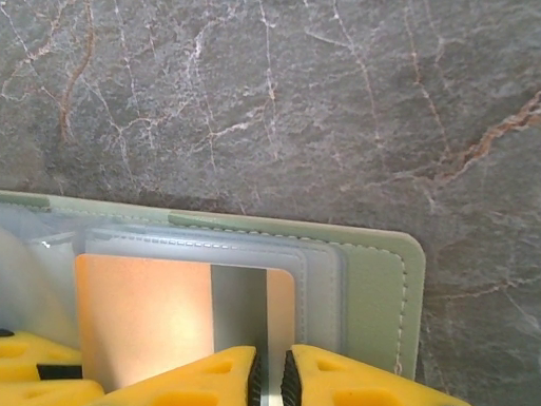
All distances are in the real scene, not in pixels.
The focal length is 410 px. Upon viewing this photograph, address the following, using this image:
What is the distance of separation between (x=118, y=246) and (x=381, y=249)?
63 mm

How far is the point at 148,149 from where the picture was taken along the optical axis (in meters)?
0.102

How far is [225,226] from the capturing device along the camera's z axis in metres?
0.094

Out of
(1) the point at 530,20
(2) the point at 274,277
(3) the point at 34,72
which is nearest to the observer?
(1) the point at 530,20

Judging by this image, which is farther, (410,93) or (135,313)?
(135,313)

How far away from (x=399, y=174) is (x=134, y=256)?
0.210ft

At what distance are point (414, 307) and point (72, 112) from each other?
0.097m

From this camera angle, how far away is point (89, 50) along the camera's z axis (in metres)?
0.103

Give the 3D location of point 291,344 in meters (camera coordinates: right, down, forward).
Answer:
(0.005, 0.031, 0.090)

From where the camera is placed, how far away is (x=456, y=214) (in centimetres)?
7.6

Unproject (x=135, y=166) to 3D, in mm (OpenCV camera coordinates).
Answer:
(-34, -9, 104)

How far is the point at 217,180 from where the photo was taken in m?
0.095

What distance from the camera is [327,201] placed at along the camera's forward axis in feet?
0.281

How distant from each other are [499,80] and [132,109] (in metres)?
0.079

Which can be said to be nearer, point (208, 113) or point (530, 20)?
point (530, 20)

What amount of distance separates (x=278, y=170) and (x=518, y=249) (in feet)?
0.158

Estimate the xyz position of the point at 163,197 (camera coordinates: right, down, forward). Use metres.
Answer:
(-0.026, -0.001, 0.103)

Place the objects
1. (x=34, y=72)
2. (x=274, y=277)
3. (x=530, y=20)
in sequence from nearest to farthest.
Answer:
(x=530, y=20)
(x=274, y=277)
(x=34, y=72)

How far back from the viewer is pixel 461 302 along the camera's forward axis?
0.079 meters

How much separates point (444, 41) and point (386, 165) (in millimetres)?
24

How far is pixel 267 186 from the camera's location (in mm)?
90

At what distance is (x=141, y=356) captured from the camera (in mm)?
101

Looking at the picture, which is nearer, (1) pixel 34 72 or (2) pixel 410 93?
(2) pixel 410 93
